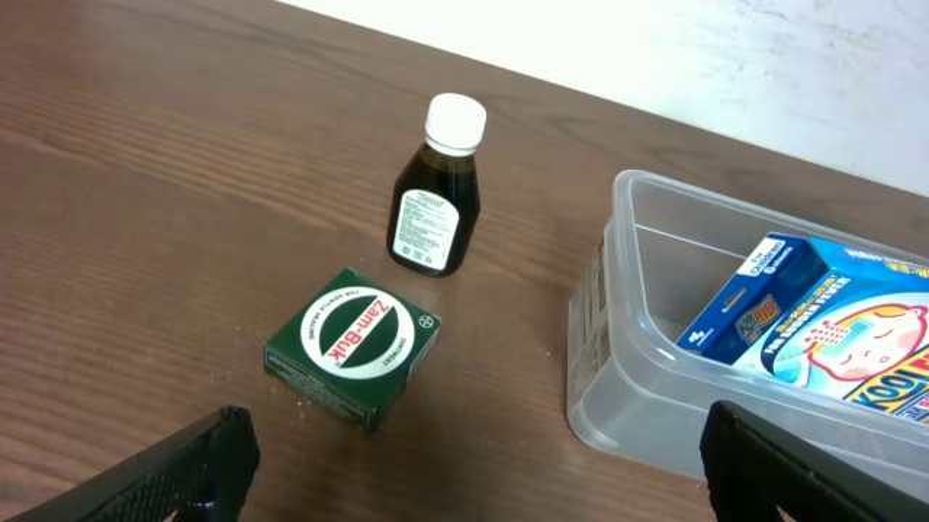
Gripper direction (vertical, image) to get away from the white cap at (456,118): down.
Vertical direction in the photo, the white cap at (456,118) to the dark green Bayer box at (346,353): down.
As viewed by the camera, the gripper fingers sit, relative to the dark green Bayer box at (346,353), on the right.
